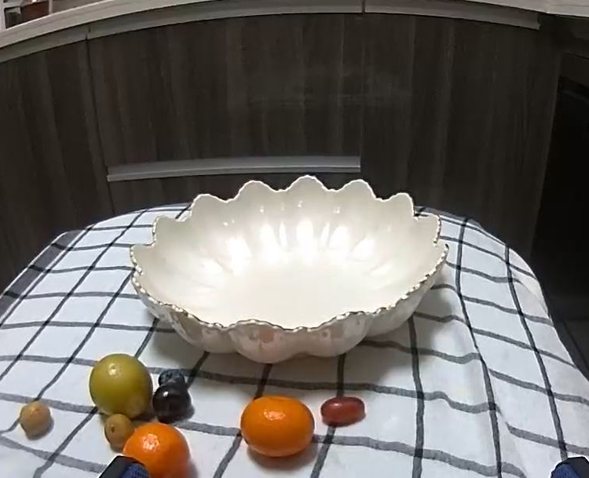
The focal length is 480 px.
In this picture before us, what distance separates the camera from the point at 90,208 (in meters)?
1.117

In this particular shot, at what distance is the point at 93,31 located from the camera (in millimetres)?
921

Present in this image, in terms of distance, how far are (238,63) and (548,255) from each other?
75.5 cm

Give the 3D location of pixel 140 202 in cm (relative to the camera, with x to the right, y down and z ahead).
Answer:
(-36.1, -9.2, 109.8)

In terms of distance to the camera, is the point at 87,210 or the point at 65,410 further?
the point at 87,210

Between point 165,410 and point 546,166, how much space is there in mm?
899

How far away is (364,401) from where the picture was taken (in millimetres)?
329

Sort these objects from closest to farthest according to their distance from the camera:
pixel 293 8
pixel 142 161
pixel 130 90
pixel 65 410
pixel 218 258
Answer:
pixel 65 410, pixel 218 258, pixel 293 8, pixel 130 90, pixel 142 161

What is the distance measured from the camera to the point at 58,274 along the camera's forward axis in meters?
0.523

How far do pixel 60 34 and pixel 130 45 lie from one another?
0.182m

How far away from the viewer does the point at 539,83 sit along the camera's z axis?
2.867ft

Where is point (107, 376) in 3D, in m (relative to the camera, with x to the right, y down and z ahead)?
(-0.133, 0.091, 0.312)

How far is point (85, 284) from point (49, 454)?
0.239m

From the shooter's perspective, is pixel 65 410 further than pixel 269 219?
No

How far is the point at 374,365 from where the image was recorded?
36.3 centimetres

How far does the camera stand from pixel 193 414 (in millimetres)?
329

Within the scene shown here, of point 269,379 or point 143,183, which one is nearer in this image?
point 269,379

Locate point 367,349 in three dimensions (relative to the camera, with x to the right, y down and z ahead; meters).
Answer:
(0.058, 0.089, 0.381)

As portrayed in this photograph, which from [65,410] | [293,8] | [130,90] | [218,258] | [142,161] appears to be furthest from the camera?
[142,161]

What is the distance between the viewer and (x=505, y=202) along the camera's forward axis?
101.1 cm

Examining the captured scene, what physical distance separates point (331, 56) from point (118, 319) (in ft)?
2.257

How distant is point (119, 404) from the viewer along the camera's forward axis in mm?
308

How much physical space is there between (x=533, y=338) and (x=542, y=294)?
0.295 feet
